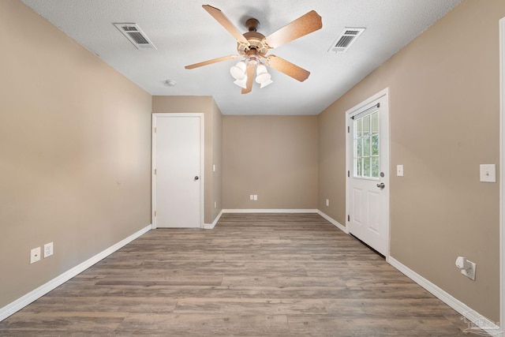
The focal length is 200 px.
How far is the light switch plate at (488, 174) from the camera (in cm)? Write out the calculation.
Edge pixels: (487, 164), (487, 182)
Real size ≈ 12.6 cm
Size in pixels = 182 − 164 = 18 px
Distance from the camera = focal length × real size / size in pixels = 200 × 12.6 / 18 = 140.0 cm
